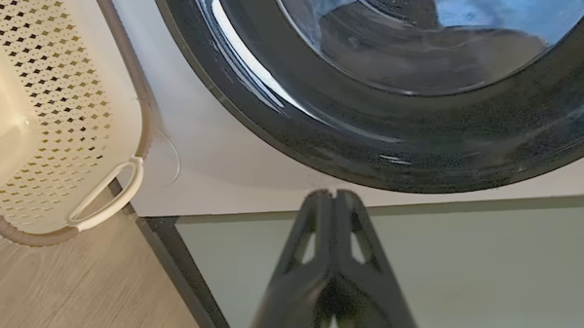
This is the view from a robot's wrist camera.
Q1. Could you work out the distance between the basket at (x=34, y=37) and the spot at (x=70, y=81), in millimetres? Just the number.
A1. 57

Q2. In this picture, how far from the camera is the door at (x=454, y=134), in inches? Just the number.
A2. 17.5

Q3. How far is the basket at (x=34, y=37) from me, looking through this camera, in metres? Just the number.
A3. 0.520

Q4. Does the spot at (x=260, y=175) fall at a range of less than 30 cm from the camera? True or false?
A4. false

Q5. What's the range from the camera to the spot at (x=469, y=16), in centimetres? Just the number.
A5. 41.2

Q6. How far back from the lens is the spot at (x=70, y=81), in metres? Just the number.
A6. 0.541

